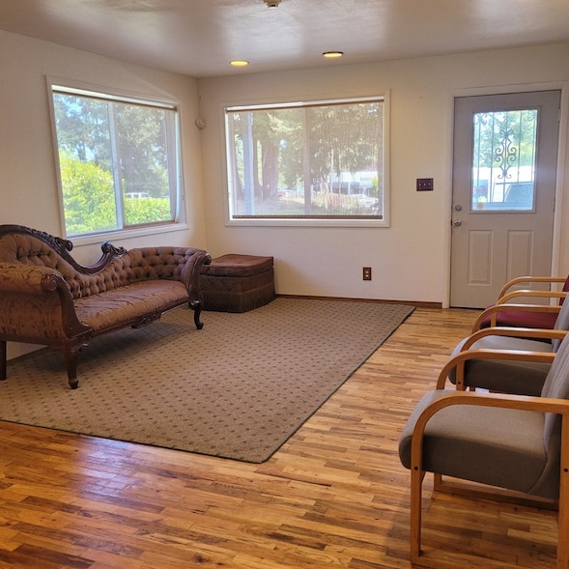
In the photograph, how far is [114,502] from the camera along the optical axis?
2418 millimetres

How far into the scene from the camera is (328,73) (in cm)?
584

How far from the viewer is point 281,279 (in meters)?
6.43

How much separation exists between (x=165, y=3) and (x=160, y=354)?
94.2 inches

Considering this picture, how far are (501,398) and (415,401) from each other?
1.56 metres

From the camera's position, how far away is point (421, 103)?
5562mm

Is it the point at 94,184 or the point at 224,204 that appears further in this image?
the point at 224,204

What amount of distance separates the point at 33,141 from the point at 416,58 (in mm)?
3422

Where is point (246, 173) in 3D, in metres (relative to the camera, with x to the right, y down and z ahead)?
(-0.41, -1.21, 6.50)

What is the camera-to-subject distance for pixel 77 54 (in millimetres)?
4802

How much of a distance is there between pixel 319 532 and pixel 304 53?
419cm

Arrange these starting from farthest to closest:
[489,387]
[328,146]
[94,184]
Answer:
[328,146] → [94,184] → [489,387]

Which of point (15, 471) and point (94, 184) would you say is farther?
point (94, 184)

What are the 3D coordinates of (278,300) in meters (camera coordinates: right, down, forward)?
(-0.06, 0.17, 6.32)

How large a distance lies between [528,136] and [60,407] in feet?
14.4

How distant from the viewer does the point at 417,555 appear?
1.96 metres

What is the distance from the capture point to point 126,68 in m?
5.35

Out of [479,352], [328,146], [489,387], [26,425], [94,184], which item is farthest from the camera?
[328,146]

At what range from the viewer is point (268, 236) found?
6.41 m

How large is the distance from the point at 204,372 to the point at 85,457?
1249 millimetres

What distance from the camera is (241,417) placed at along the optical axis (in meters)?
3.21

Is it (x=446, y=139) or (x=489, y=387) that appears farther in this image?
(x=446, y=139)

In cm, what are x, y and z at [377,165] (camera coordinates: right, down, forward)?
(92, -118, 589)
